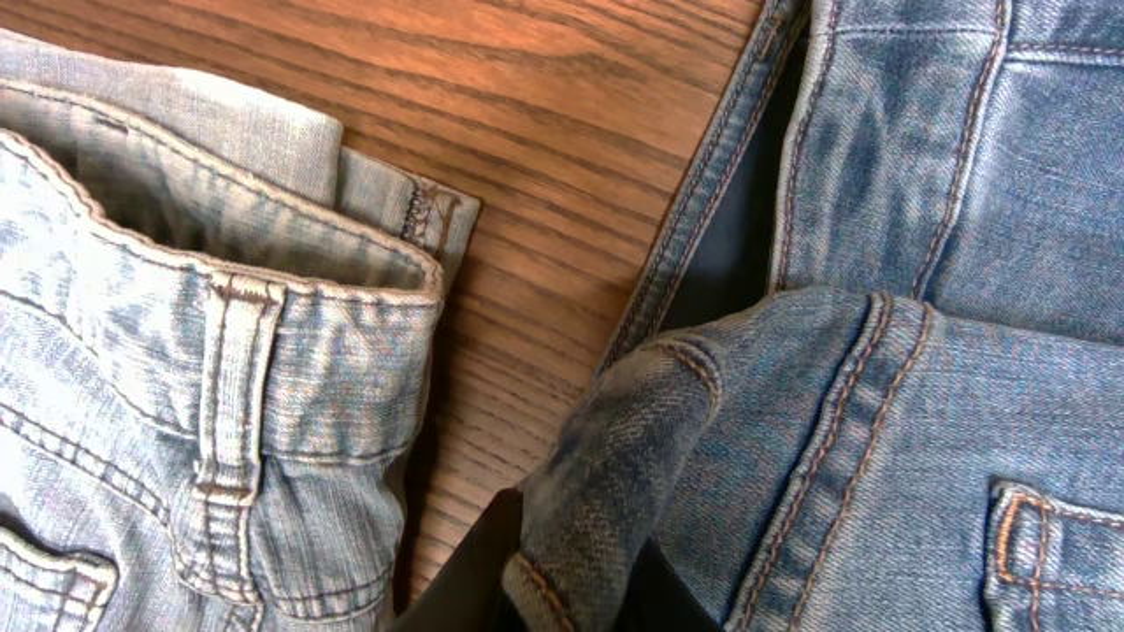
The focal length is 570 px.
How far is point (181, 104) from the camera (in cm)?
14.5
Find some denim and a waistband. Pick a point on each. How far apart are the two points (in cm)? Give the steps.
Denim: at (220, 313), depth ~ 10.5 cm
Waistband: at (130, 292), depth ~ 10.6 cm
Difference in the image plane ~ 1.9 cm
Depth difference = 10.6 - 10.5 = 0.1 cm
Total distance = sqrt(difference in the image plane**2 + depth difference**2) = sqrt(1.9**2 + 0.1**2) = 1.9 cm
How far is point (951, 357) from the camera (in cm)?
12.5
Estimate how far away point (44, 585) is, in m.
0.145
